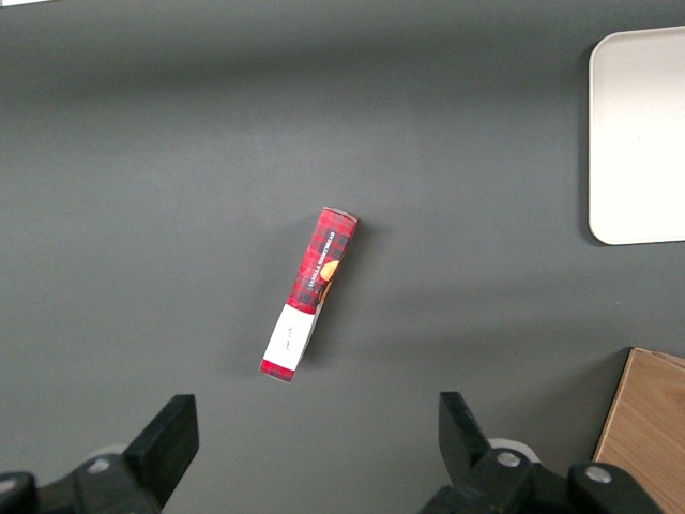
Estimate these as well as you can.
What's the depth of point (454, 443) in this frame? Roughly is fine.
=> roughly 12 centimeters
What's the distance from my viewpoint to point (392, 245)? Roughly is fine.
=> roughly 56 centimeters
what is distance between point (490, 307) and point (204, 427)
Roughly is fine.
=> roughly 44 centimeters
camera to point (477, 86) distance pls
Roughly is fine.
=> roughly 53 centimeters
How far do you reckon point (187, 209) is from point (477, 86)? Roughly is fine.
=> roughly 41 centimeters
Camera-to-point (490, 307) range? Roughly is fine.
=> roughly 56 centimeters
Camera-wise, point (462, 478) or point (187, 209), which is closer?
=> point (462, 478)
